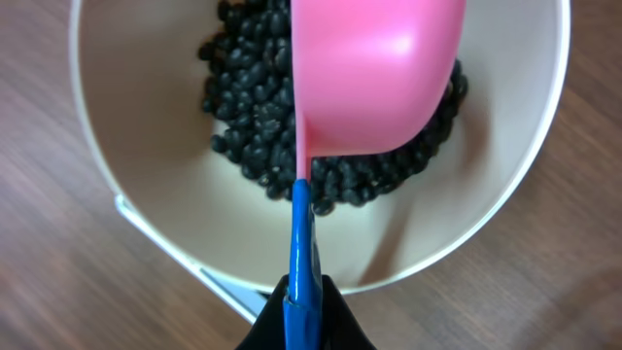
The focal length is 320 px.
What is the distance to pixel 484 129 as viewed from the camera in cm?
12.4

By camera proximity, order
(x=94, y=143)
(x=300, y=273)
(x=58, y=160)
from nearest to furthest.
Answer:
(x=300, y=273), (x=94, y=143), (x=58, y=160)

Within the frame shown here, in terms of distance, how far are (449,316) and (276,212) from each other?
14.3 centimetres

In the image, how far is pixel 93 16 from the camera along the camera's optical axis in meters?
0.12

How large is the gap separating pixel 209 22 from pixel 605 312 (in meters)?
0.29

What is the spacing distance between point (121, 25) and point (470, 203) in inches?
6.03

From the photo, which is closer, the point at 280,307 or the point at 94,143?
the point at 280,307

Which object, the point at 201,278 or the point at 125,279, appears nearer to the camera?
the point at 201,278

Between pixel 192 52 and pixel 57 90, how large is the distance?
15.0 centimetres

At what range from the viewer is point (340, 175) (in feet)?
0.51

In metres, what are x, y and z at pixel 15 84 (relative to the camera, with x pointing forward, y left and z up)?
(0.241, 0.226, 0.070)

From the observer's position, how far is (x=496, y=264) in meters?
0.20

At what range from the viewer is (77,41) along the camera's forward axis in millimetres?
116

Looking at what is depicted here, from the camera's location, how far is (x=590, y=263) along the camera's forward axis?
0.640 feet

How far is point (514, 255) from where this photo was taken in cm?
20.1

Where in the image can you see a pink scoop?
(374,79)

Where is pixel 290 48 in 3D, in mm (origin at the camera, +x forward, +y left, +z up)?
(150, 8, 60)

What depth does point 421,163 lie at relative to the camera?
0.15m
